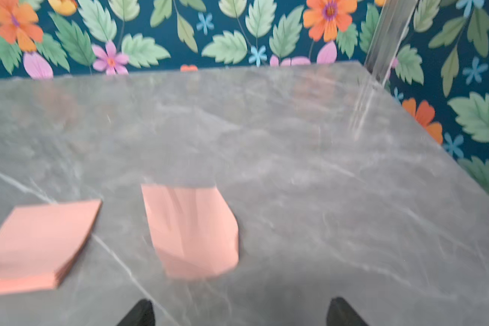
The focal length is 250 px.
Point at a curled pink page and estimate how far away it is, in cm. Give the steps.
Location: (190, 218)
Edges: (186, 188), (203, 278)
Size in pixels = √((203 - 186)² + (278 - 188)²) = 92 px
Actual size ≈ 7.9 cm
Distance from the camera = focal length × actual size / size in pixels = 250 × 7.9 / 92 = 21.5 cm
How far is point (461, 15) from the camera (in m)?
0.33
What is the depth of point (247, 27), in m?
0.41
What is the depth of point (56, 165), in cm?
26.6
